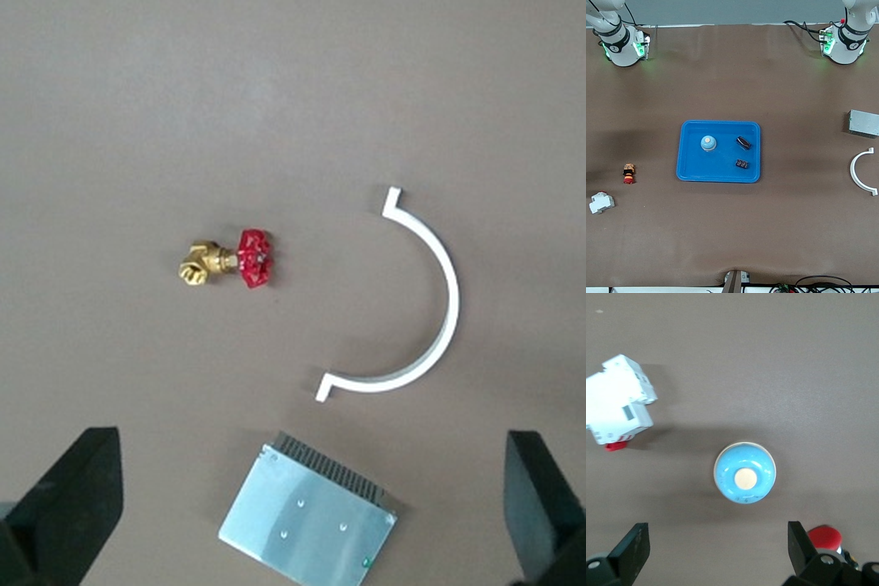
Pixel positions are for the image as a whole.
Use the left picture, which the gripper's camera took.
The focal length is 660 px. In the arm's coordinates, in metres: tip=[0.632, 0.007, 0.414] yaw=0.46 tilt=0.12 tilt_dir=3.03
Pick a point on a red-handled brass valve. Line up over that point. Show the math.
Red-handled brass valve: pixel (235, 261)
Going straight down, the gripper lands at: (391, 277)
Gap right in the image ≈ -0.136 m
Gap up in the image ≈ 0.018 m
Image right, in the arm's axes = (cos(yaw), sin(yaw)) = (cos(0.46), sin(0.46)) = (0.896, 0.444)
Image up, in the arm's axes = (-sin(yaw), cos(yaw)) = (-0.444, 0.896)
Move = gap right · image right + gap up · image up = -0.136 · (0.896, 0.444) + 0.018 · (-0.444, 0.896) = (-0.130, -0.044) m
New position = tip + move = (0.632, 0.007) + (-0.130, -0.044) = (0.502, -0.037) m
Length of the move = √((-0.130)² + (-0.044)²) = 0.137 m
Lined up to begin with (within 0.02 m)? 0.137 ≥ 0.02, so no
